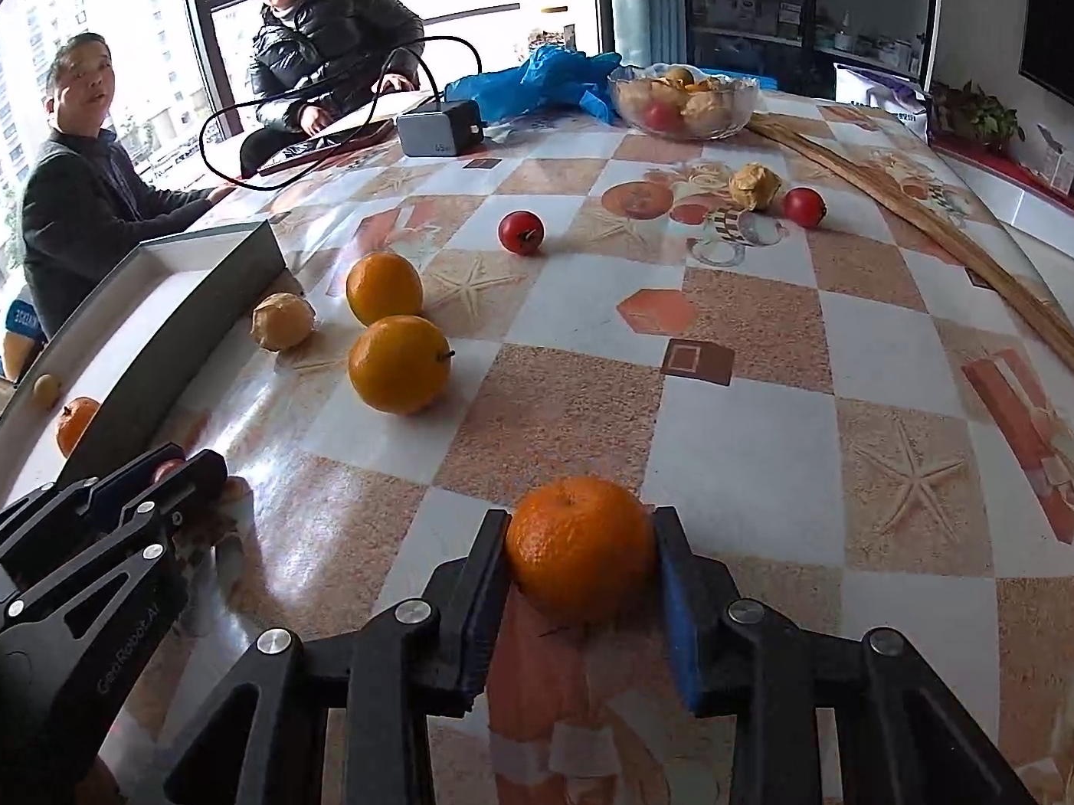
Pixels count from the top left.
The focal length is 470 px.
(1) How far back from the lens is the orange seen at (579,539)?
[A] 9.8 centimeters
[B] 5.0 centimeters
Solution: A
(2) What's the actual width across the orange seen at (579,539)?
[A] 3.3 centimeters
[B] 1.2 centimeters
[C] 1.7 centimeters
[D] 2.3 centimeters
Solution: A
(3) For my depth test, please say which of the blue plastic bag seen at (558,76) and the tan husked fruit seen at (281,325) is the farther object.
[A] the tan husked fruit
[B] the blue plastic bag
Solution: B
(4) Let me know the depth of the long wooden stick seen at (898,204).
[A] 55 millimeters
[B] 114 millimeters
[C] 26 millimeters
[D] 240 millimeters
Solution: D
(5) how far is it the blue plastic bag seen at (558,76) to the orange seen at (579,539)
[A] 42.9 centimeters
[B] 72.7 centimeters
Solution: A
